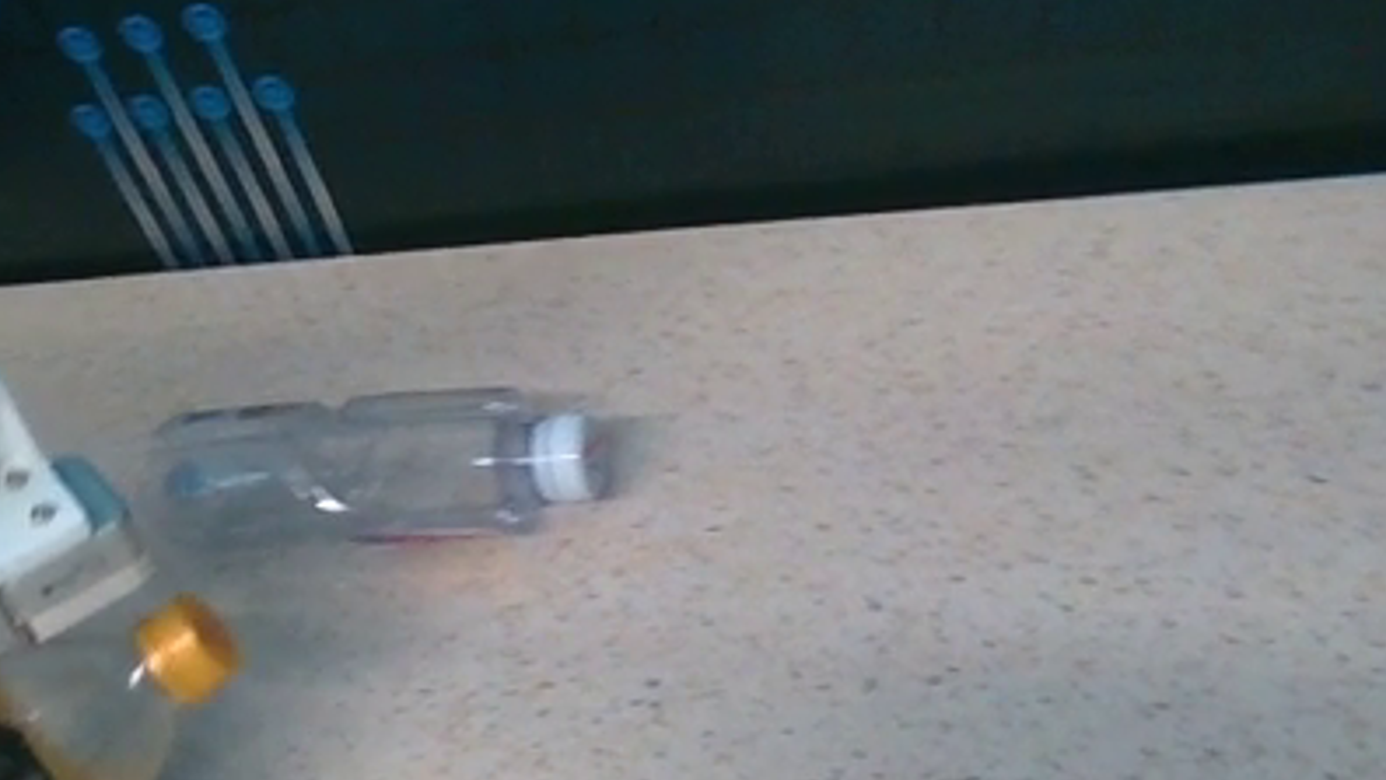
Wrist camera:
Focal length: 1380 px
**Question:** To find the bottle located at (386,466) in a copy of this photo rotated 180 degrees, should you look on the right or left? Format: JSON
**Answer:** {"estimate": "right"}

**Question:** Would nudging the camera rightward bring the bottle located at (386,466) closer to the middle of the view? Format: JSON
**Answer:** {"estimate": "no"}

